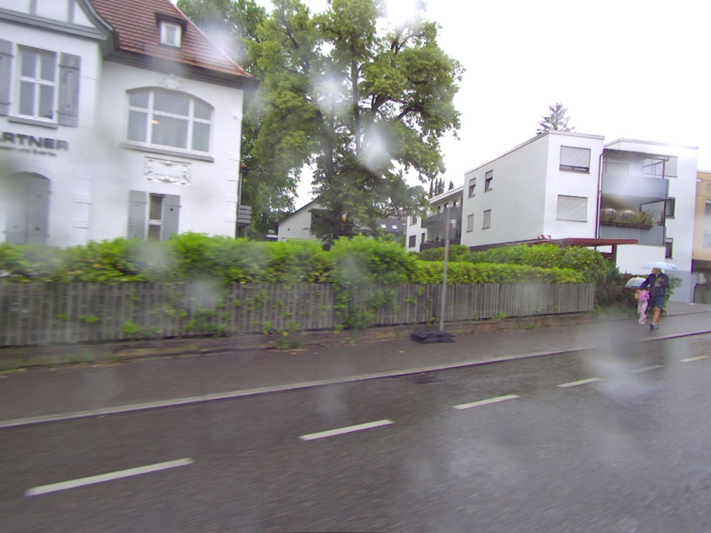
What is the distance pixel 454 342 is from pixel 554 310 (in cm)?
445

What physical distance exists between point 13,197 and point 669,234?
123 feet

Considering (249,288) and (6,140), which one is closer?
(249,288)

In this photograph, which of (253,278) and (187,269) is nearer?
(187,269)

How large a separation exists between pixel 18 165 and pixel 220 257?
9031mm

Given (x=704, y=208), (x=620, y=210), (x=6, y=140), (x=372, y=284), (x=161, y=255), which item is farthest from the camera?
(x=704, y=208)

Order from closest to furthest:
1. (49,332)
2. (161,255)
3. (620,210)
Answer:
(49,332) < (161,255) < (620,210)

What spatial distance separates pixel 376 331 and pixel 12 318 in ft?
19.1

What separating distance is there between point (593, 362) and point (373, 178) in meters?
16.0

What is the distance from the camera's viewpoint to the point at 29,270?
231 inches

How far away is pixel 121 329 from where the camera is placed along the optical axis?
6.22 metres

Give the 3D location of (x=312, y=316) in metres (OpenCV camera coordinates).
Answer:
(-0.80, 0.88, 7.97)

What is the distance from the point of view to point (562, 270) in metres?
12.8

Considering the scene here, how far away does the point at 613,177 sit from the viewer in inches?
1063

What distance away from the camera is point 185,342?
6.60 meters

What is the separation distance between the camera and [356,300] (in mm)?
8498

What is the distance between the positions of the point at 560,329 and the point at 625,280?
181 inches

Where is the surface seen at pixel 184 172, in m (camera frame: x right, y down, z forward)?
(-5.87, -3.10, 14.73)

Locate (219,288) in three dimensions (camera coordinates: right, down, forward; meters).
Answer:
(-2.21, 0.35, 6.97)

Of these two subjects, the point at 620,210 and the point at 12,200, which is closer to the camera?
the point at 12,200

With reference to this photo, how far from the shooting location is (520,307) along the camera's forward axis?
11.5 m

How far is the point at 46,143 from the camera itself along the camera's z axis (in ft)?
39.6

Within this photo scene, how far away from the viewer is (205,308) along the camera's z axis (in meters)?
6.84
